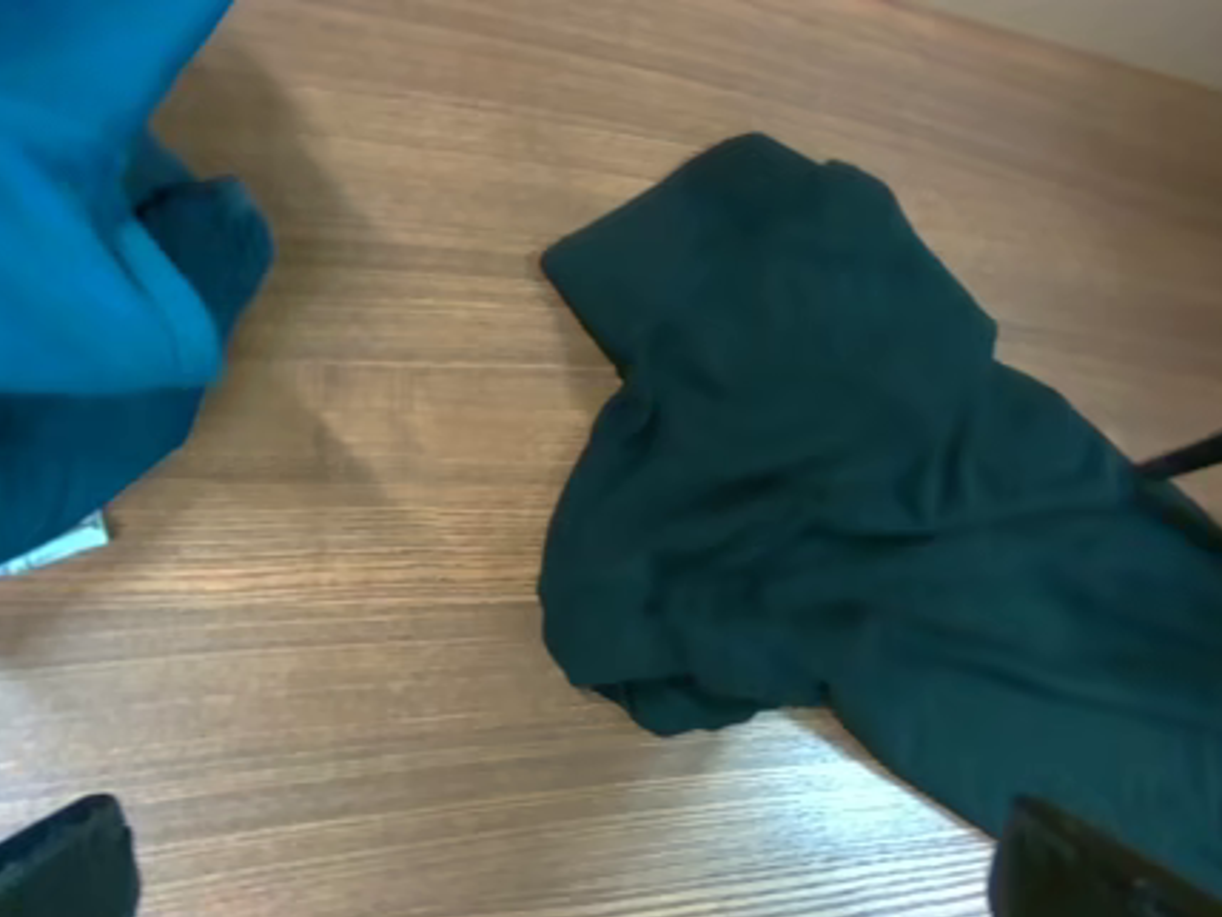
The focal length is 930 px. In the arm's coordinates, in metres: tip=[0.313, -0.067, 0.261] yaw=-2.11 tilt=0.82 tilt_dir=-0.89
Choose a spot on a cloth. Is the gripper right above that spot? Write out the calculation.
Cloth: pixel (858, 539)
Spot straight below the gripper: (307, 805)
Offset right in the image ≈ 0.257 m
Offset up in the image ≈ 0.130 m
Image right, in the arm's axes = (cos(yaw), sin(yaw)) = (cos(-2.11), sin(-2.11)) = (-0.513, -0.858)
Image up, in the arm's axes = (-sin(yaw), cos(yaw)) = (0.858, -0.513)
Move = offset right · image right + offset up · image up = 0.257 · (-0.513, -0.858) + 0.130 · (0.858, -0.513) = (-0.020, -0.287) m
Target = tip + move = (0.313, -0.067) + (-0.020, -0.287) = (0.293, -0.354) m
Length of the move = √((-0.020)² + (-0.287)²) = 0.288 m
Lined up (within 0.02 m)? 0.288 ≥ 0.02, so no
